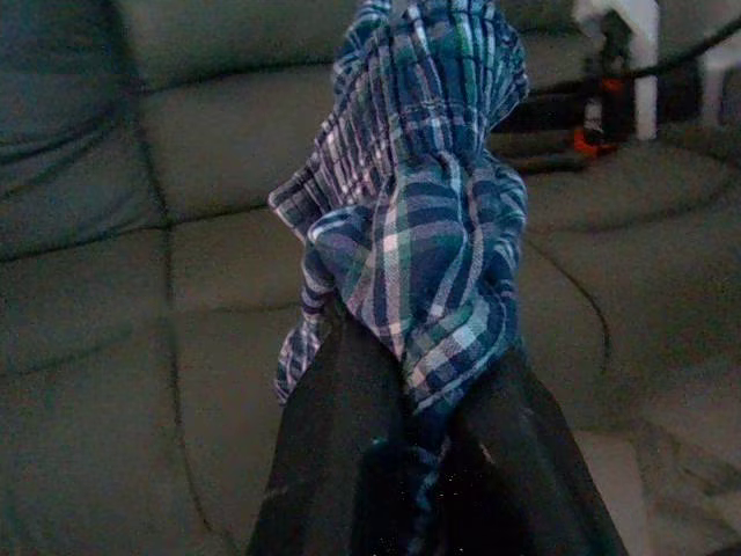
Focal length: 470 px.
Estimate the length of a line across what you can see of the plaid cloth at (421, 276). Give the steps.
Actual span ≈ 4.0 cm
Edge pixels: (304, 275), (515, 277)
Apparent span = sqrt((515 - 304)^2 + (277 - 275)^2) = 211 px
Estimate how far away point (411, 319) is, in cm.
6.6
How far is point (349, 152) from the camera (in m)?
0.107
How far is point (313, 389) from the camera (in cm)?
6.6
